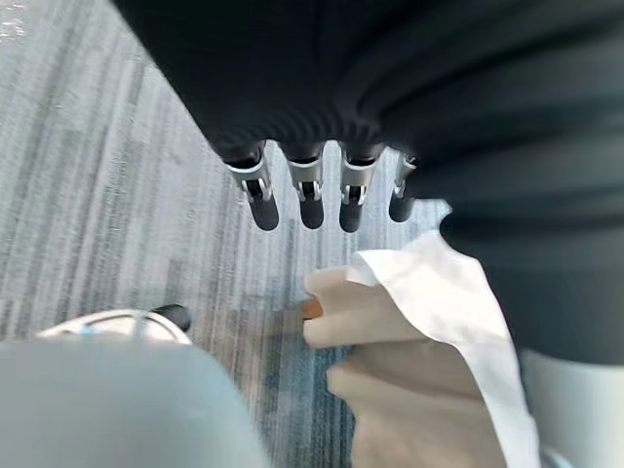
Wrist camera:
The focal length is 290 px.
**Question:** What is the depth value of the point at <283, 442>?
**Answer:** 24.2 in

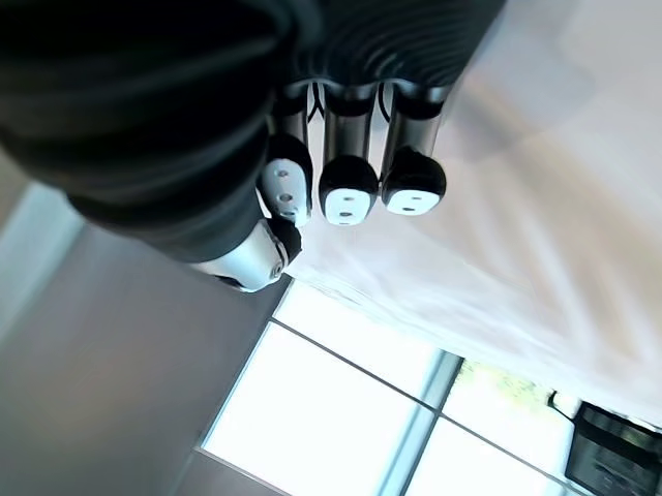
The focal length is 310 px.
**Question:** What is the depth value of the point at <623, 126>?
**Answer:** 3.3 in

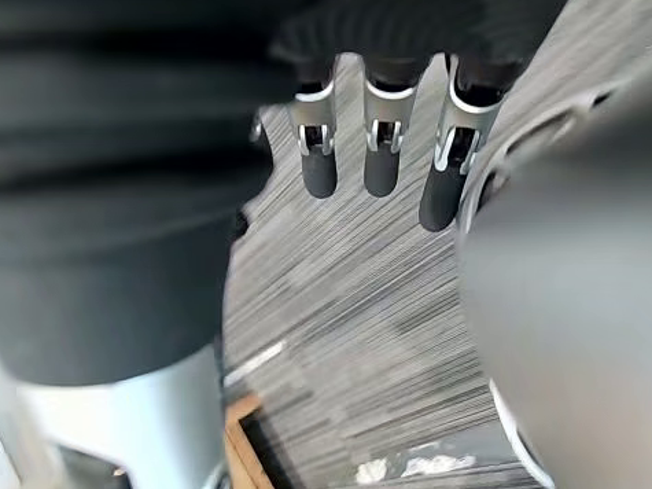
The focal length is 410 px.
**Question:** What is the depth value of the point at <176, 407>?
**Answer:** 2.6 in

